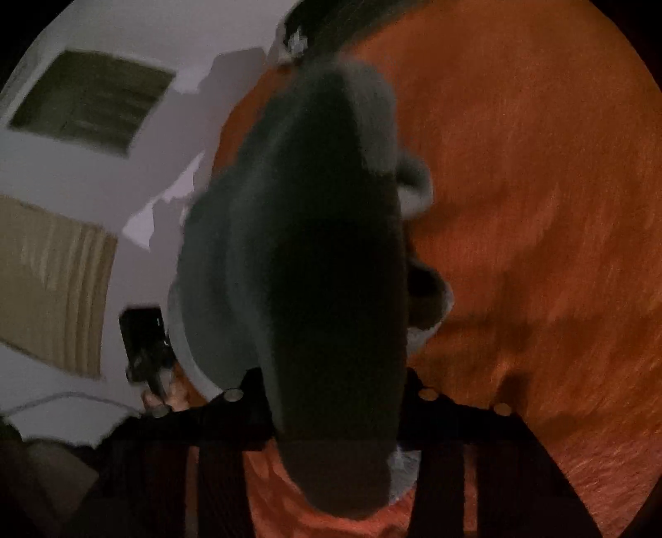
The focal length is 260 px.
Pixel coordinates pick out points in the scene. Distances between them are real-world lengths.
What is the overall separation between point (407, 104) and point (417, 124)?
3.6cm

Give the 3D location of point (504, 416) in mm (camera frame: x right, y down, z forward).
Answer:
(59, 46, 61)

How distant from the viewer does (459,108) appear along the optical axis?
0.15 metres

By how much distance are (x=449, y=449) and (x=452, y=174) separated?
166mm

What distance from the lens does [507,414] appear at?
61 mm

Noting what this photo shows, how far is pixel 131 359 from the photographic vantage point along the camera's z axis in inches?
8.67

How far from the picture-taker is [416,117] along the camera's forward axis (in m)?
0.19

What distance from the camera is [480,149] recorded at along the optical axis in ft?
0.45

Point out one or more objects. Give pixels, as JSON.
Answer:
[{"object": "orange bedspread", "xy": [538, 206]}]

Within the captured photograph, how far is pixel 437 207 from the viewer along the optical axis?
0.16 meters

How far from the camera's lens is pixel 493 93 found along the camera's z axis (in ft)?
0.41

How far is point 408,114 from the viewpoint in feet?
0.64

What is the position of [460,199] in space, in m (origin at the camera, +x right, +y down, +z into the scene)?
(0.087, -0.053, 0.148)

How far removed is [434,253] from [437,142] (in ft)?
0.30
